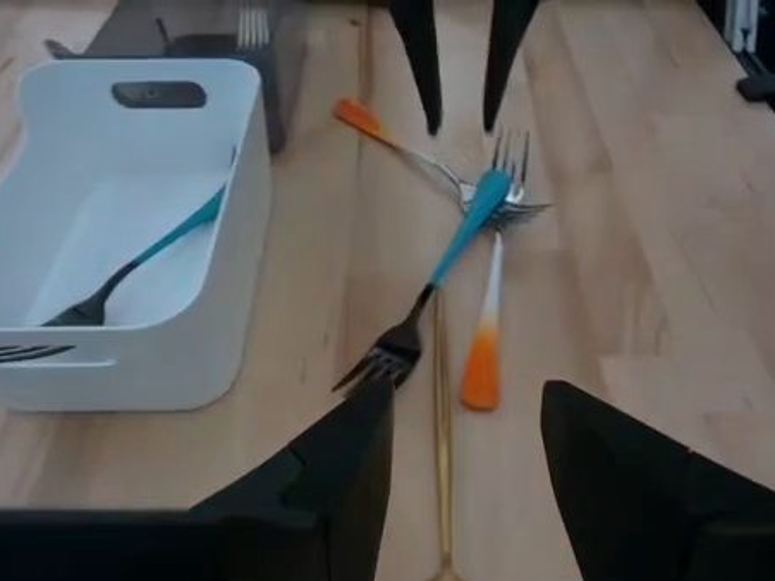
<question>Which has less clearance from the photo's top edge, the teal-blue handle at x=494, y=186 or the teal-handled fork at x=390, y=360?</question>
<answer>the teal-blue handle</answer>
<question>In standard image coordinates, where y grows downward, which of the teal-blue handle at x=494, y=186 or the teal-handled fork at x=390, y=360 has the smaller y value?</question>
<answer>the teal-blue handle</answer>
